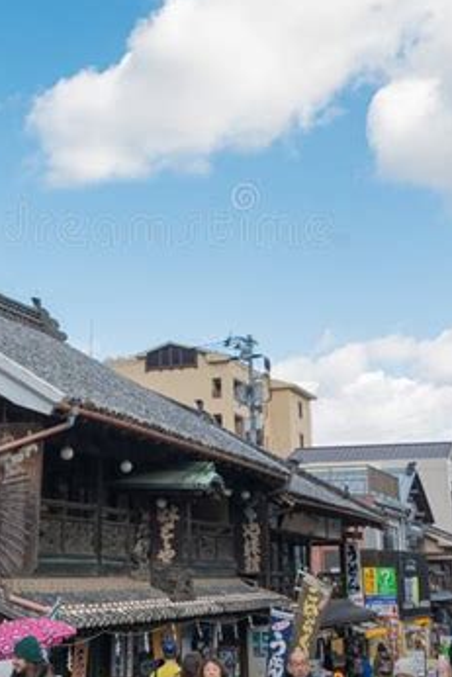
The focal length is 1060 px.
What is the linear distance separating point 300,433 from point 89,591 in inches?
2532

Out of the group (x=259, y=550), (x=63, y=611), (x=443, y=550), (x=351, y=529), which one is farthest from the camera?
(x=443, y=550)

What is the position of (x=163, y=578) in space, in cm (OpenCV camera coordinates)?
(-116, 435, 2000)

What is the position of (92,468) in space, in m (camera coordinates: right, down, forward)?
(-2.41, 2.33, 19.45)

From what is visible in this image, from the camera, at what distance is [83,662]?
16.7 meters

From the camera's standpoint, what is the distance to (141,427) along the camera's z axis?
16.8 meters

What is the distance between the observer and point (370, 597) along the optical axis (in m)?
39.9

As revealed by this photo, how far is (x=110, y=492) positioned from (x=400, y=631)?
23367 mm

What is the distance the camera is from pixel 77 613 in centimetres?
1510

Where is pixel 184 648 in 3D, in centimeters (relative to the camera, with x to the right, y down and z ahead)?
(-84, 611, 2191)

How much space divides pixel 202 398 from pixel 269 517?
1762 inches

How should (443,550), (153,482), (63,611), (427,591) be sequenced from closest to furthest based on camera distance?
(63,611) → (153,482) → (427,591) → (443,550)

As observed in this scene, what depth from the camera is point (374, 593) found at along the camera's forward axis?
4014 centimetres

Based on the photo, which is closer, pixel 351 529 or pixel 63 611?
pixel 63 611

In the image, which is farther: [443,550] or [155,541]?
[443,550]

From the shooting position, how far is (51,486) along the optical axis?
61.7 feet

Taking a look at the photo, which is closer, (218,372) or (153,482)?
(153,482)

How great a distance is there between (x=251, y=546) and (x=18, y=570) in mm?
11740

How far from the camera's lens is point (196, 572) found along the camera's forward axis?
22635 mm

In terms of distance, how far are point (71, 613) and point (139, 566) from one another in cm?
508

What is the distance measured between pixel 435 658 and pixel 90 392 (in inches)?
1072

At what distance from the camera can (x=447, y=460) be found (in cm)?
7342

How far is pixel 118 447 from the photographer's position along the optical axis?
64.2 feet
